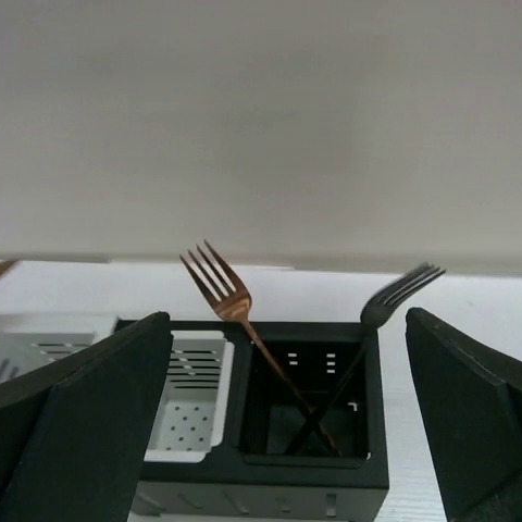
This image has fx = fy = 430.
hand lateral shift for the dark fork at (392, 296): 6.2 centimeters to the right.
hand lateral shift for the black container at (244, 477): 2.8 centimeters to the left.
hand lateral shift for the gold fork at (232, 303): 4.2 centimeters to the left.
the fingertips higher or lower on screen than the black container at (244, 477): Higher.
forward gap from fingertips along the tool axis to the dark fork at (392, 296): 7.8 centimeters.
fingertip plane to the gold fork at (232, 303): 8.2 centimeters.
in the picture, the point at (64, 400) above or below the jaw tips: Below.
